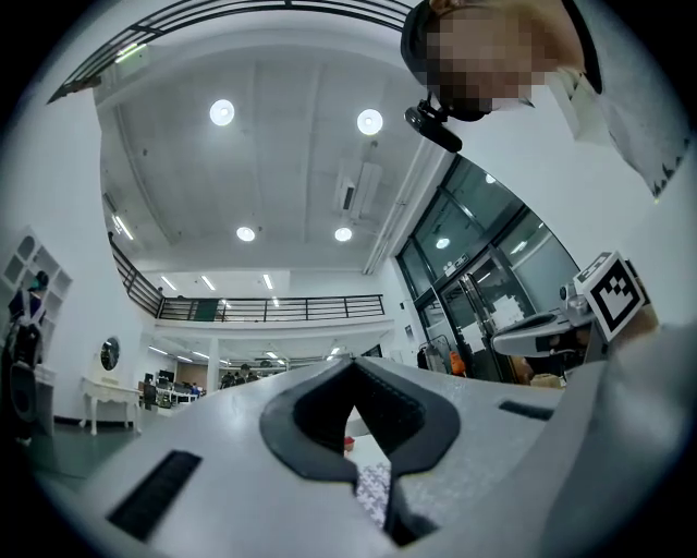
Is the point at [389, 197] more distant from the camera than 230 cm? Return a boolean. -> true
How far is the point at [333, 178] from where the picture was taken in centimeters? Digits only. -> 427
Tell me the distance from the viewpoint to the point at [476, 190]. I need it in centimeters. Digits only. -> 355
